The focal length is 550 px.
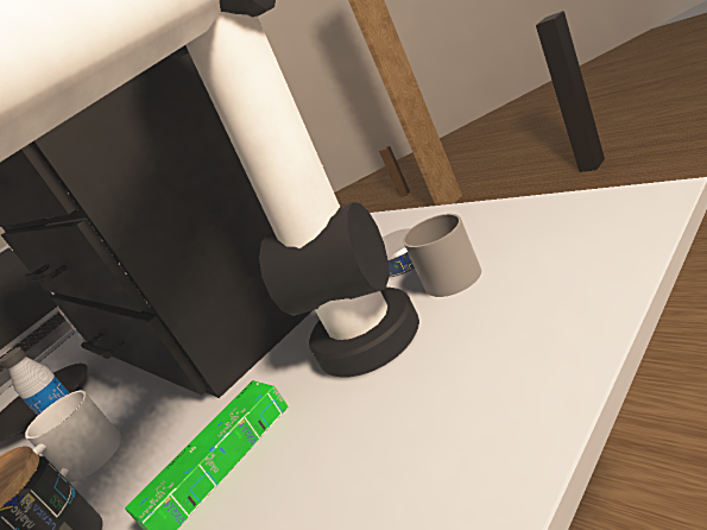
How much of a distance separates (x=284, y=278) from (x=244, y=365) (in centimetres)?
20.3

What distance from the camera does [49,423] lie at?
0.728m

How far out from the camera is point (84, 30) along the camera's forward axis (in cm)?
35.0

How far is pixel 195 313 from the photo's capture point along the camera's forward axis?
690 mm

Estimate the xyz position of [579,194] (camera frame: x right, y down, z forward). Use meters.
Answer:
(0.313, -0.098, 0.754)

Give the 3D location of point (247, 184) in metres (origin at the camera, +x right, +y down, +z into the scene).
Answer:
(-0.142, -0.108, 0.736)

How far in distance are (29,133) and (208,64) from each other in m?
0.248

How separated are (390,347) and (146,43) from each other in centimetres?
37.8

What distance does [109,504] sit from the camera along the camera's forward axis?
0.621 metres

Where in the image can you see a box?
(206, 461)

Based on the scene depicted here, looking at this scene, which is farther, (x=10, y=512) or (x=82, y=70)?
(x=10, y=512)

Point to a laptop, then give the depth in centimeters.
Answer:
[13,319], 137.2 centimeters

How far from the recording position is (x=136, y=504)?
54.1 cm

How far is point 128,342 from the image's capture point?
0.815 m

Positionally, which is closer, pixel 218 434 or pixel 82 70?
pixel 82 70

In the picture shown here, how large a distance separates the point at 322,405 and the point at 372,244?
18.6 centimetres

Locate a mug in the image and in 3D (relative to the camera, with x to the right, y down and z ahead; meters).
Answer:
(74, 436), at (-0.343, 0.211, 0.678)

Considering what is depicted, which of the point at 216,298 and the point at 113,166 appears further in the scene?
the point at 216,298

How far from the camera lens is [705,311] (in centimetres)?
153.6

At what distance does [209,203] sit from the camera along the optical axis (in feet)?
2.297
